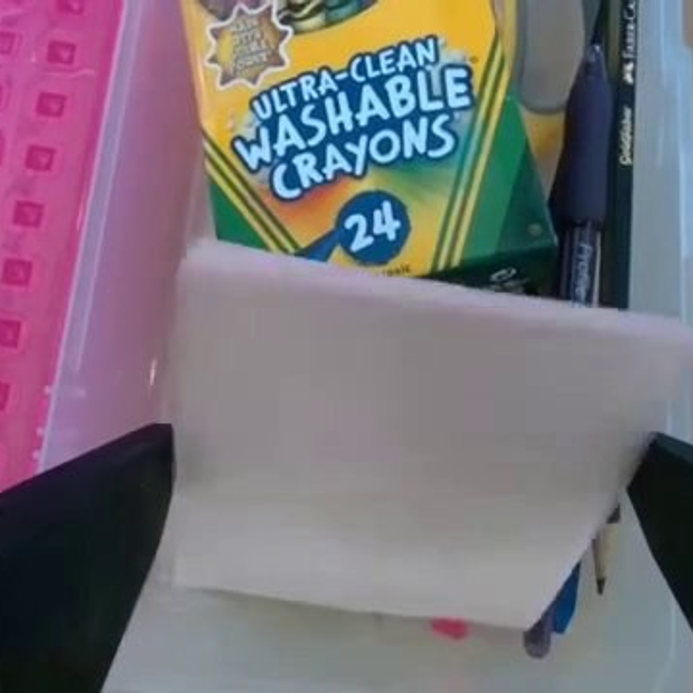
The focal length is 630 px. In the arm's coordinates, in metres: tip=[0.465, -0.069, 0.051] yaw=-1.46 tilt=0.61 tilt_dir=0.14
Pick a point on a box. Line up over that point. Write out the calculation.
Box: pixel (657, 230)
Going straight down, the gripper lands at: (403, 461)
Error right in the picture ≈ 0.063 m
Error up in the picture ≈ 0.055 m
Picture right, in the arm's axes = (cos(yaw), sin(yaw)) = (cos(-1.46), sin(-1.46)) = (0.111, -0.994)
Picture up, in the arm's axes = (-sin(yaw), cos(yaw)) = (0.994, 0.111)
Move = error right * picture right + error up * picture up = 0.063 * (0.111, -0.994) + 0.055 * (0.994, 0.111) = (0.062, -0.057) m
Target = tip + move = (0.465, -0.069) + (0.062, -0.057) = (0.527, -0.126) m
Length of the move = sqrt(0.062^2 + (-0.057)^2) = 0.084 m
Lined up already (within 0.02 m)? 0.084 >= 0.02, so no
